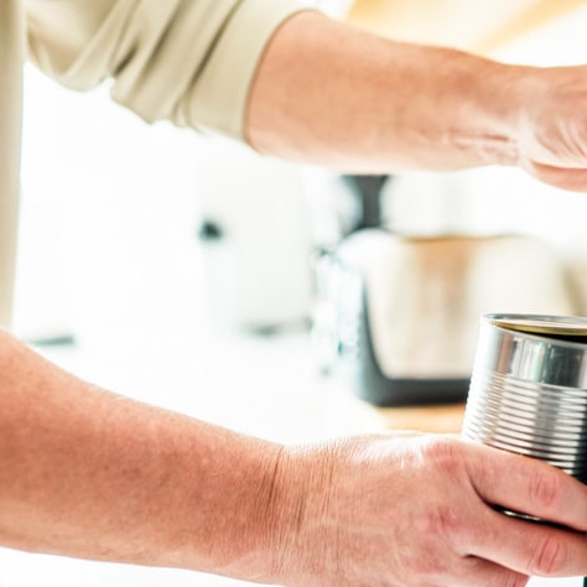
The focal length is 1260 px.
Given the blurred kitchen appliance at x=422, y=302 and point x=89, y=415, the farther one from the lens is the blurred kitchen appliance at x=422, y=302.
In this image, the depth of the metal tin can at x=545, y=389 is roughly 606 mm.
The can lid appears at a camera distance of 625 mm.
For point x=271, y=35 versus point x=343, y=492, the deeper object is point x=271, y=35.
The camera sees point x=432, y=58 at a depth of 973 mm.
